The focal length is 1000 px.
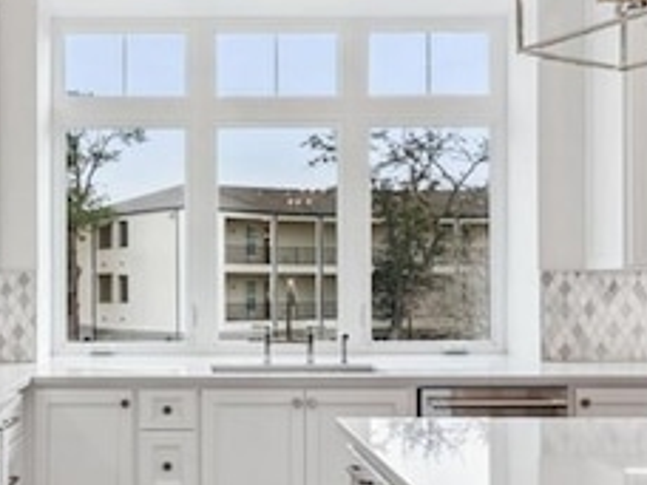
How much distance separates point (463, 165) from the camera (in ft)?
15.9

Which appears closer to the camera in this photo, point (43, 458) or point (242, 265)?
point (43, 458)

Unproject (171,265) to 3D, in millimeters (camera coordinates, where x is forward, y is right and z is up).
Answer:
(4655, -724, -110)

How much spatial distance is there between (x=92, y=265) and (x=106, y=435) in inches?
43.9

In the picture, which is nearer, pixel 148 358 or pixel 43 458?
pixel 43 458

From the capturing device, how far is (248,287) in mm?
4681

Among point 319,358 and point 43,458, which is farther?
point 319,358

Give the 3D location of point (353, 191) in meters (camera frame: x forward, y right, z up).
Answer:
(4.77, 0.12, 0.23)

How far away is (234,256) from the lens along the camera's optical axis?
15.4ft

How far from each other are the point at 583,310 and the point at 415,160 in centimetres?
103

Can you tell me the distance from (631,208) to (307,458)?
162 centimetres

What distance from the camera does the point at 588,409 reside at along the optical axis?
12.6 feet

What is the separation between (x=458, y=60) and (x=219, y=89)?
1.13 m

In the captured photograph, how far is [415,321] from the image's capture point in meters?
4.76

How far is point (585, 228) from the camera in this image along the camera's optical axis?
4489mm

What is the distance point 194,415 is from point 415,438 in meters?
1.85

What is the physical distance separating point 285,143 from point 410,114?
1.96 ft

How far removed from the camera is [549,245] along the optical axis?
447 cm

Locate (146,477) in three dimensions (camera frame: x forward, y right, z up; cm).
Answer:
(376, -69, -91)

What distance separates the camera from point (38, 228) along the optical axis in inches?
164

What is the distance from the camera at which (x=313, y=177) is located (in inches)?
187
